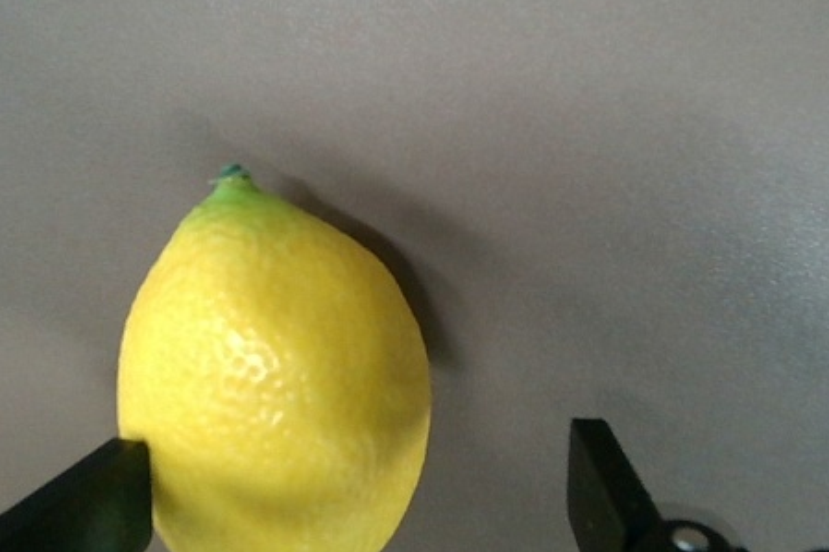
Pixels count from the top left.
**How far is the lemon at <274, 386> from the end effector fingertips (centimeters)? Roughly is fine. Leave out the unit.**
5

